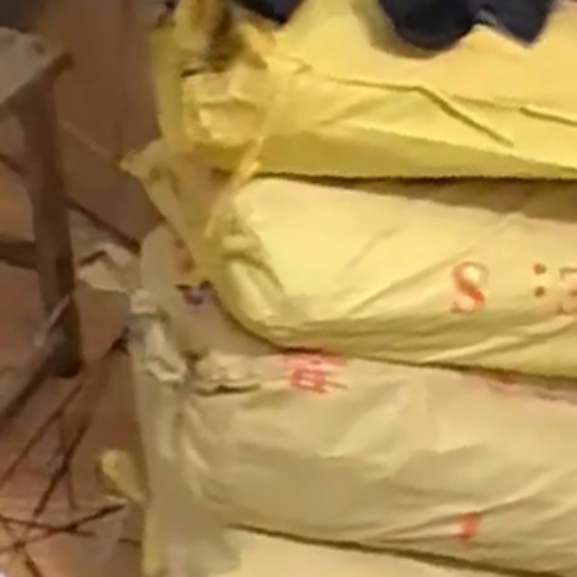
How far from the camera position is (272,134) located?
1007mm

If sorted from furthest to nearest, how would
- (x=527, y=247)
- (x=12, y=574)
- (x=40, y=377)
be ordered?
1. (x=40, y=377)
2. (x=12, y=574)
3. (x=527, y=247)

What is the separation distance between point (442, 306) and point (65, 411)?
3.049 feet

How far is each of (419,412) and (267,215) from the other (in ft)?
0.807

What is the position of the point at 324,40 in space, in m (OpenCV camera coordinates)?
(0.030, -0.203, 0.999)

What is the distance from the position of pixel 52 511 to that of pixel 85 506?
0.146 ft

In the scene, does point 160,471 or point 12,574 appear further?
point 12,574

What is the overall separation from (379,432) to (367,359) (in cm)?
7.5

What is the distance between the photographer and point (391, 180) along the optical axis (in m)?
1.080

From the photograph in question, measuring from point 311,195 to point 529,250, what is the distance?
21.0 centimetres

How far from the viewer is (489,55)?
3.368ft

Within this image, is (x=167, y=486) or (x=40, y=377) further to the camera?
(x=40, y=377)

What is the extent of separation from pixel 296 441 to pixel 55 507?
63.3cm

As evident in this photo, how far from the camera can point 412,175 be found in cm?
107.5

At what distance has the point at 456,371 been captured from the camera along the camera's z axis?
114.4 centimetres

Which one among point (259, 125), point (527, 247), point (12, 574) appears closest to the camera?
point (259, 125)

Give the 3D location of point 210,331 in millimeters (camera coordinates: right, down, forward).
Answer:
(-72, 40, 1136)

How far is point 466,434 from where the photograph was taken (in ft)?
3.742

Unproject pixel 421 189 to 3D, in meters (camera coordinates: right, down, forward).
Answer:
(0.119, -0.089, 1.084)

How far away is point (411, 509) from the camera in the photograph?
1.148 meters

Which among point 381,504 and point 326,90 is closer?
point 326,90

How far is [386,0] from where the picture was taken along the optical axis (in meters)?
0.997

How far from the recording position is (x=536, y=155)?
105.5 centimetres
